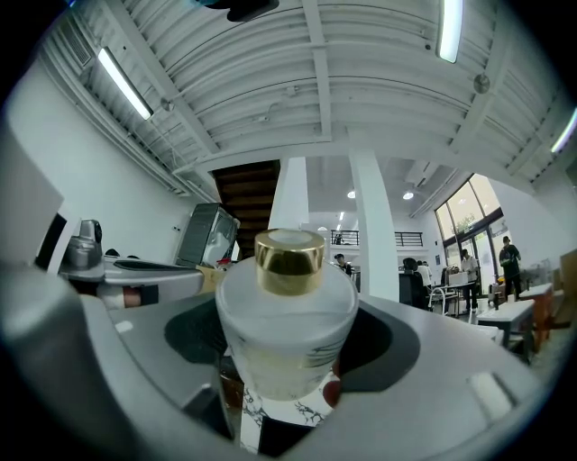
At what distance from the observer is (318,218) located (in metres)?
7.030

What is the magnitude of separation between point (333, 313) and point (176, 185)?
345.0 cm

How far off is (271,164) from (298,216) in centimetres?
100.5

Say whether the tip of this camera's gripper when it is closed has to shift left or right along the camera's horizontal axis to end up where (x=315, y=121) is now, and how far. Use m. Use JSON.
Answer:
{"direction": "right", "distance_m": 0.335}

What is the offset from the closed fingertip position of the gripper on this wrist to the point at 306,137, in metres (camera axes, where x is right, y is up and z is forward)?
(0.220, 1.095, 1.327)

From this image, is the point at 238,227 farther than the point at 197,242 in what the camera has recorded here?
Yes

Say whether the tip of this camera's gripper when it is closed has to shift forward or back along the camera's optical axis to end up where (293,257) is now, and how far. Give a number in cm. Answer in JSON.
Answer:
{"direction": "back", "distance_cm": 4.3}

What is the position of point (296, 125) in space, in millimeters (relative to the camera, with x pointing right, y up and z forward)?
(93, 1267, 1496)

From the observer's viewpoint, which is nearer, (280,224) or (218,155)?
(280,224)

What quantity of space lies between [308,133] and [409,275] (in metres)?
1.966

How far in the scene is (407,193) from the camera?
14.861 feet

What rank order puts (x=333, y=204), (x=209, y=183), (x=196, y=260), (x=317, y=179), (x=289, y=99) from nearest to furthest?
1. (x=289, y=99)
2. (x=196, y=260)
3. (x=209, y=183)
4. (x=317, y=179)
5. (x=333, y=204)

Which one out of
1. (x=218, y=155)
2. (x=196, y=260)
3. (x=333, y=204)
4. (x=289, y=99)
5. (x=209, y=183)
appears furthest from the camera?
(x=333, y=204)

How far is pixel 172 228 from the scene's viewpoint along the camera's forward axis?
2638 millimetres

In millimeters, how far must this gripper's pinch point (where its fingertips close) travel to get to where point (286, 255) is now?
59

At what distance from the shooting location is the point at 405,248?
4995 mm

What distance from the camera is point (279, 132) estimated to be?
1.597 metres

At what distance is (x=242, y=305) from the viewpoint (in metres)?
0.066

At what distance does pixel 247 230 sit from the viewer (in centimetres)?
289.1

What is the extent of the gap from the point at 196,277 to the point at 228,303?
7.3cm

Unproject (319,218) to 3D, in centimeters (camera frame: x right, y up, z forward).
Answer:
(161.2, 39.4, 702.9)

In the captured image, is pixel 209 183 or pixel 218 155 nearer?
pixel 218 155

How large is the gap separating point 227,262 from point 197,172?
1787 mm

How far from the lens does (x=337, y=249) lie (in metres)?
5.445

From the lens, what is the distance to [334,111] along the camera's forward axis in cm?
124.8

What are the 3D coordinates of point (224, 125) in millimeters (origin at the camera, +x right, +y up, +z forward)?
(-873, 1374, 1520)

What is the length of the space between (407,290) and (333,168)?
16.578ft
